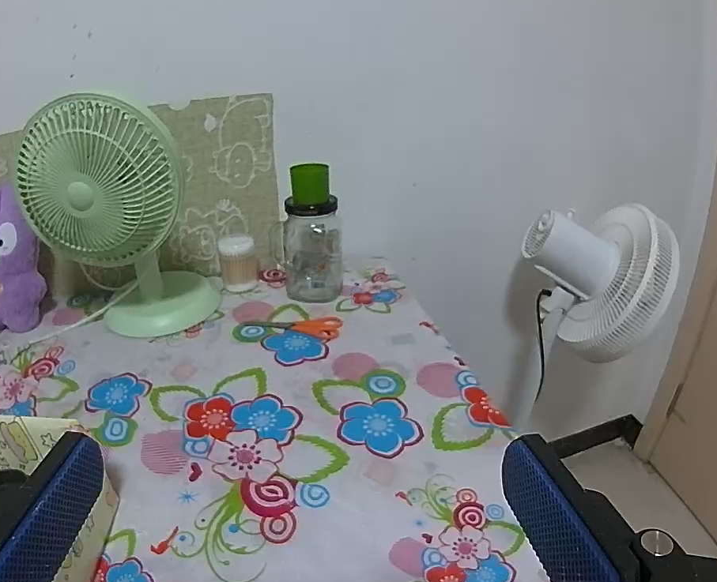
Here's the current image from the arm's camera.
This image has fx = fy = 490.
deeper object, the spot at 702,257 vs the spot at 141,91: The spot at 702,257
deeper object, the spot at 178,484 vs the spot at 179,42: The spot at 179,42
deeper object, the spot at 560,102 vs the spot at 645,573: The spot at 560,102
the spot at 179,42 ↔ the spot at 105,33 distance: 0.113 m
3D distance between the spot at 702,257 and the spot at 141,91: 1.294 m
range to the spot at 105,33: 0.562 m
